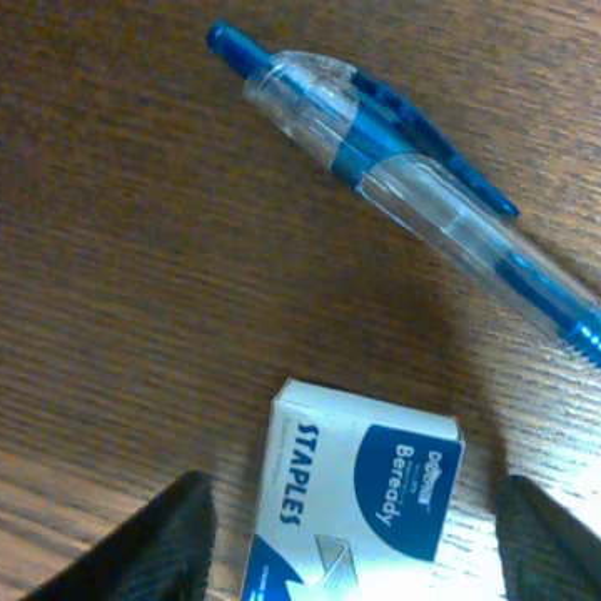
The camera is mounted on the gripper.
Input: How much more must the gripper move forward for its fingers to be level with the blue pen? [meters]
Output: 0.016 metres
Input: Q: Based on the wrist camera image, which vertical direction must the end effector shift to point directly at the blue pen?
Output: up
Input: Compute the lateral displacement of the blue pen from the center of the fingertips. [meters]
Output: left: 0.003 metres
